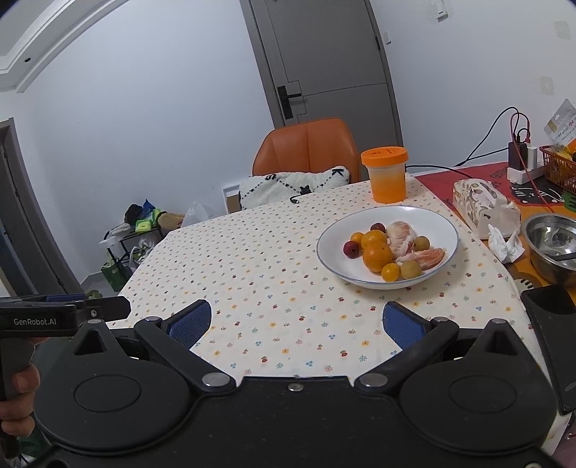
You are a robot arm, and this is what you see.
> Please tell me the depth of the orange-lidded tub at pixel 387,175 as seen from the camera. Reply in plain English.
Looking through the camera, the orange-lidded tub at pixel 387,175 is about 51.7cm away.
> Is the white plate at pixel 425,220 in front of the tissue pack at pixel 482,207, as seen from the camera?
No.
> Nearer to camera: the point at 359,190, or the point at 118,196? Reply in plain English.
In this photo, of the point at 359,190 and the point at 118,196, the one closer to the camera is the point at 359,190.
> Estimate depth: the point at 265,234. Reply in plain English.
The distance from the camera to the point at 265,234 is 56.4cm.
> Estimate how far from the lens the point at 217,104 is. Reply in plain English.
From the viewpoint of this photo, the point at 217,104 is 164.3cm away.
> What's the distance to the point at 249,190 from the camera position? Reply in plain English.
Looking through the camera, the point at 249,190 is about 108.5cm away.
> Tell me how far into the scene the point at 472,110 sits, measured from the camera. Reply in plain English.
Seen from the camera, the point at 472,110 lies at a depth of 85.7cm.
> Find the distance between the point at 343,116 and the camera. Reply in plain English.
From where the picture was taken, the point at 343,116 is about 170.3cm away.
